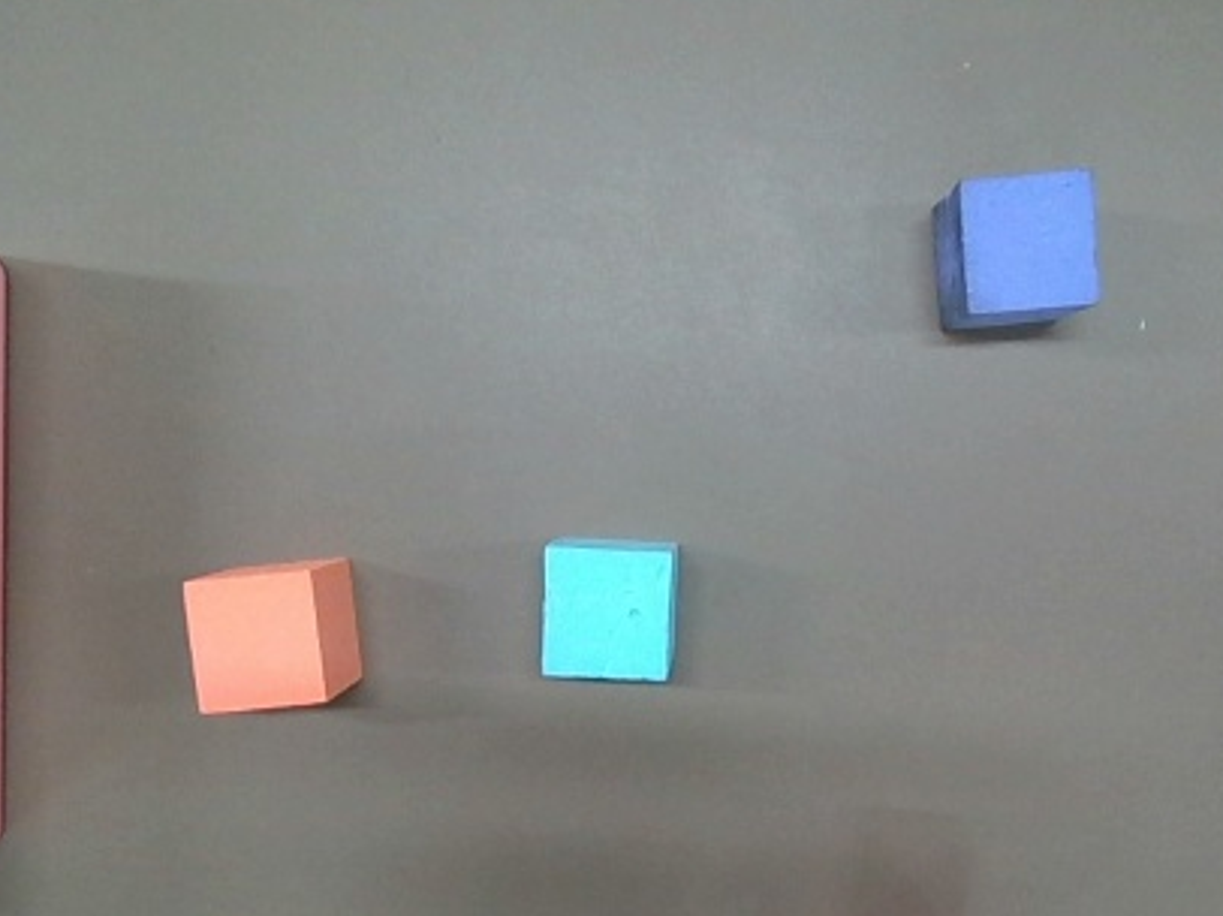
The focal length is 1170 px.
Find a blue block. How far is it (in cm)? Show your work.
Pixel: (606, 589)
Edge pixels: (606, 680), (612, 541)
Size in the image = √((612 − 606)² + (680 − 541)²) = 139 px
Physical size ≈ 6.3 cm
Distance from the camera = focal length × physical size / size in the image = 1170 × 6.3 / 139 = 53.0 cm
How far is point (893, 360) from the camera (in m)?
0.577
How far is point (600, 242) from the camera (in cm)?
57.0
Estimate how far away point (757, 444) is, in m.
0.582
